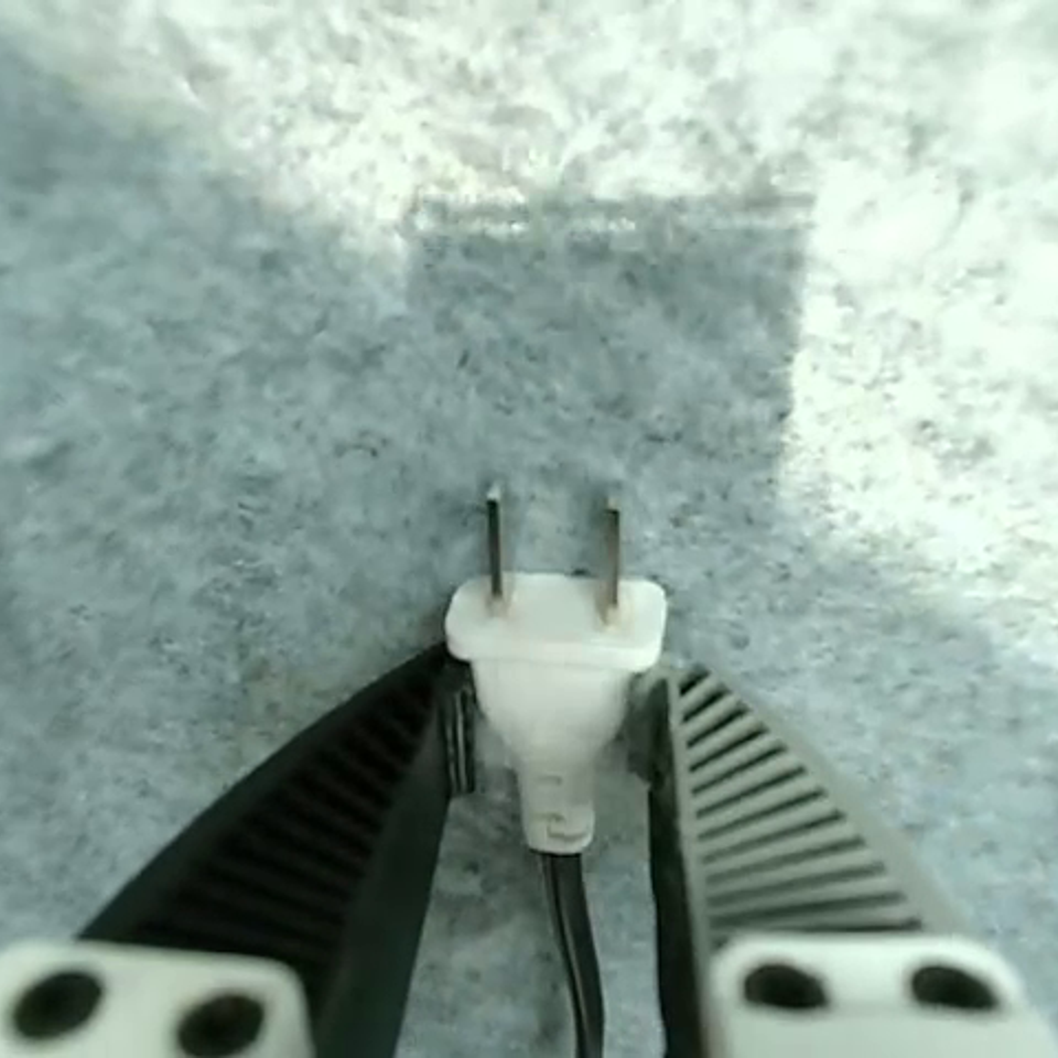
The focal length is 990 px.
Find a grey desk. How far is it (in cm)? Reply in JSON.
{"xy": [157, 333], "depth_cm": 10.4}
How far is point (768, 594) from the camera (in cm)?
11.6
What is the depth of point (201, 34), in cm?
8.8
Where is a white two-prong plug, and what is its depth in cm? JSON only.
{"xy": [556, 640], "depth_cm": 11.2}
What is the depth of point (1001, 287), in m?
0.094
